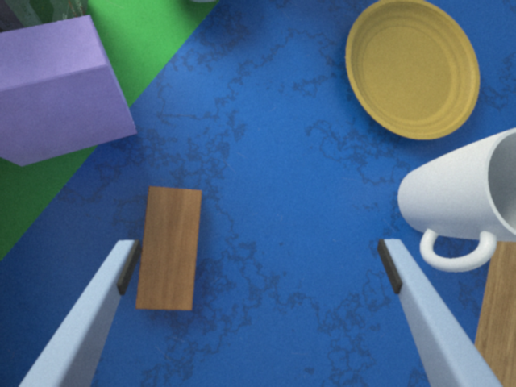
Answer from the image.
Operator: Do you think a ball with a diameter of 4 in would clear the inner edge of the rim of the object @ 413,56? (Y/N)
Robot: Y
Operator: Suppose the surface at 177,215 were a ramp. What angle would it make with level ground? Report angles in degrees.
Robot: 0
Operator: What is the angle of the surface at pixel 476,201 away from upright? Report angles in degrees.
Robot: 1
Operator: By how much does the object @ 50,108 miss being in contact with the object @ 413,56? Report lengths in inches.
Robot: 8
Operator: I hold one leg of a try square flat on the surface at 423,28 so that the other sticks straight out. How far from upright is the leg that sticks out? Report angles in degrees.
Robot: 22
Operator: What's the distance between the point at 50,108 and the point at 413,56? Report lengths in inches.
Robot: 13
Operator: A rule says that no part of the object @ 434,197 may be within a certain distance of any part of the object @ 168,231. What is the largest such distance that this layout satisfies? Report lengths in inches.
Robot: 7
